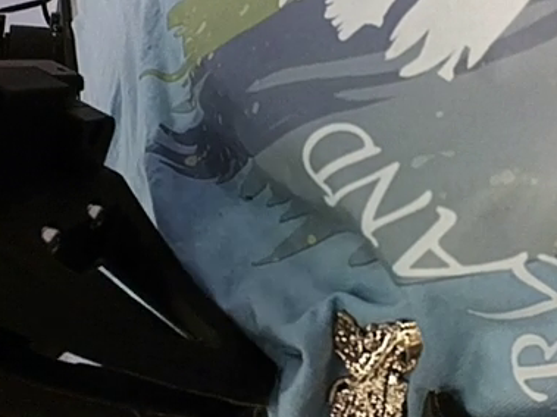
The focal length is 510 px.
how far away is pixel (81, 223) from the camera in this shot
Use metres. The distance from the camera to pixel (81, 223) is 0.123 metres.
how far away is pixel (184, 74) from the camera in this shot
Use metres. The distance from the camera to pixel (184, 74) is 0.187 metres.
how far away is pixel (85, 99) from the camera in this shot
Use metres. The distance from the camera to pixel (85, 99) is 0.369 metres.
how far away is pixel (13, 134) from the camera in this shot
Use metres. The distance from the camera to pixel (13, 134) is 0.114 metres.
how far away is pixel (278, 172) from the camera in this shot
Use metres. The distance from the camera to pixel (278, 172) is 0.135 metres.
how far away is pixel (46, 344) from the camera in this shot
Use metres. The distance from the camera to pixel (46, 344) is 0.099 metres.
